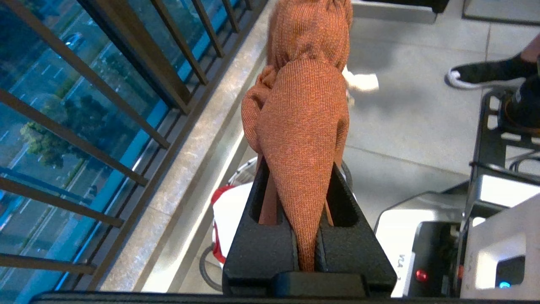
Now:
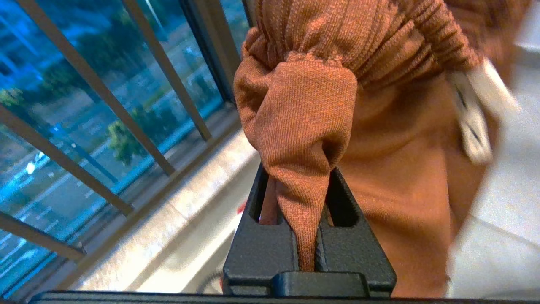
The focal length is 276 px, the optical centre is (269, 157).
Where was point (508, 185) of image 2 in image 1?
[401, 123]
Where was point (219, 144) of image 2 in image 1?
[178, 148]
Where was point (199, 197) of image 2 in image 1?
[173, 195]
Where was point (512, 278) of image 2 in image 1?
[408, 190]
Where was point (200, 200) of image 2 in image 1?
[175, 197]
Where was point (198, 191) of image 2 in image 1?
[171, 191]
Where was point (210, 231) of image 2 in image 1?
[189, 218]
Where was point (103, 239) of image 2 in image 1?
[105, 251]
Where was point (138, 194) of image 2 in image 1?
[121, 207]
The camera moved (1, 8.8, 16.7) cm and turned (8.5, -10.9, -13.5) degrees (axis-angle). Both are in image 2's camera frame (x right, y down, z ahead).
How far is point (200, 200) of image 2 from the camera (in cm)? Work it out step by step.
Same point in image 1: (175, 197)
Lens distortion: small
Corrected for the turn = (175, 197) rotated by (-8.5, 10.9, 13.5) degrees = (217, 220)
Parallax in y = 220 - 200 = 20 px
Pixels from centre = 220 - 157 = 63 px
Depth = (focal length * move down - pixels from centre * move ahead) / parallax = (276 * 8.8 - 63 * 16.7) / 20 = (2428.8 - 1052.1) / 20 = 1376.7 / 20 = 68.8 cm
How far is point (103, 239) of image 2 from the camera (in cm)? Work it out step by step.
Same point in image 1: (105, 251)
Lens distortion: small
Corrected for the turn = (105, 251) rotated by (-8.5, 10.9, 13.5) degrees = (143, 253)
Parallax in x = 143 - 103 = 40 px
Pixels from centre = 143 - 269 = -126 px
Depth = (focal length * move right - pixels from centre * move ahead) / parallax = (276 * 1 - (-126) * 16.7) / 40 = (276 - (-2104.2)) / 40 = 2380.2 / 40 = 59.5 cm
